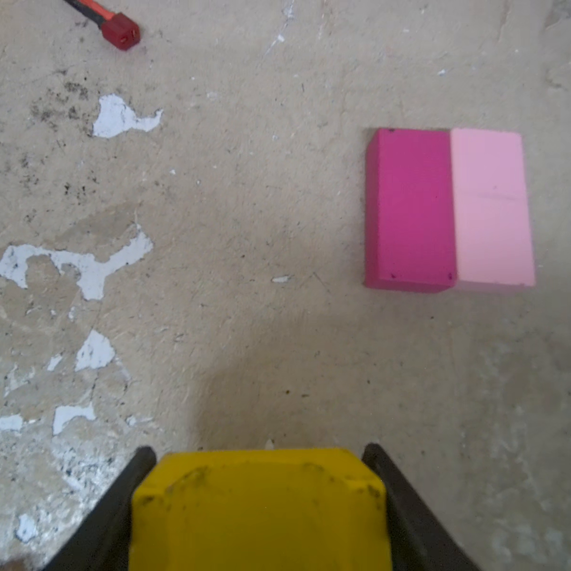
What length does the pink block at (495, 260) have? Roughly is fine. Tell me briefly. That's around 0.06 m.
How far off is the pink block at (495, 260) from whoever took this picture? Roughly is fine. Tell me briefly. 0.12 m or so.
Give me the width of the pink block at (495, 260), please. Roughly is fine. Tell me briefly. Looks like 0.03 m.
